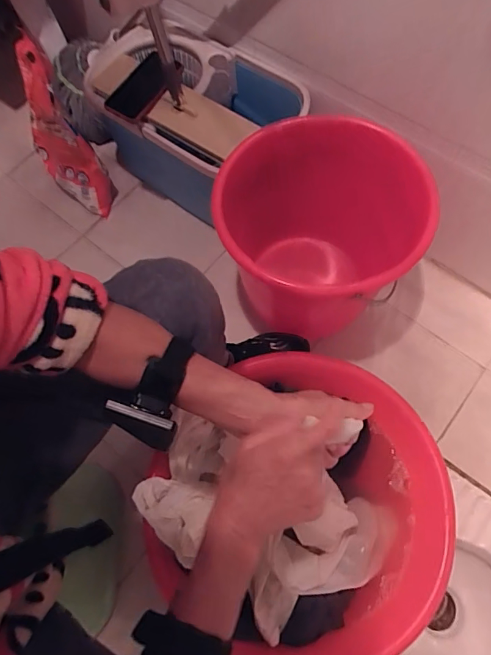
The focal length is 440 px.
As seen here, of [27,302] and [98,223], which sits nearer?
[27,302]

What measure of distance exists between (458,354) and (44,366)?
850mm

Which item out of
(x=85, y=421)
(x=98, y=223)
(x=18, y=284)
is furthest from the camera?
(x=98, y=223)

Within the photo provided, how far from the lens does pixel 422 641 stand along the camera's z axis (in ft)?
2.904

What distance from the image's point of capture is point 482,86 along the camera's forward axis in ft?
2.212

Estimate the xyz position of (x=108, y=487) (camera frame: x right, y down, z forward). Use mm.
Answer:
(-261, 304, 831)

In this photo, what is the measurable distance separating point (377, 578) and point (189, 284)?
597 millimetres

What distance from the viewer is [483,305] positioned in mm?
973

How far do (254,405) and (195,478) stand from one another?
0.357 metres

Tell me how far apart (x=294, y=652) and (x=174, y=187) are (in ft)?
3.109

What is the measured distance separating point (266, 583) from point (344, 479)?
24.1cm

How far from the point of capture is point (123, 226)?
112.1 centimetres

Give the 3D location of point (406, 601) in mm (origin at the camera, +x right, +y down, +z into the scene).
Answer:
(243, 414, 660)

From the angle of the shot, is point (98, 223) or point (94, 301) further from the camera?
point (98, 223)

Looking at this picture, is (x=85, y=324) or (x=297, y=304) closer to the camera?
(x=85, y=324)

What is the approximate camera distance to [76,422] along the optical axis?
0.491m

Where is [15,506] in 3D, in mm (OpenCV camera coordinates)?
(-290, 225, 550)

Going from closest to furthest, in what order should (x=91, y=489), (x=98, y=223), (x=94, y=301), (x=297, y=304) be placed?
(x=94, y=301), (x=91, y=489), (x=297, y=304), (x=98, y=223)

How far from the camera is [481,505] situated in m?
0.829

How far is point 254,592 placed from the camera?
63.9cm

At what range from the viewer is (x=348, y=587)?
0.694 m

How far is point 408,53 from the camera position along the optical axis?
71.7cm

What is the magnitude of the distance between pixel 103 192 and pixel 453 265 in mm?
841
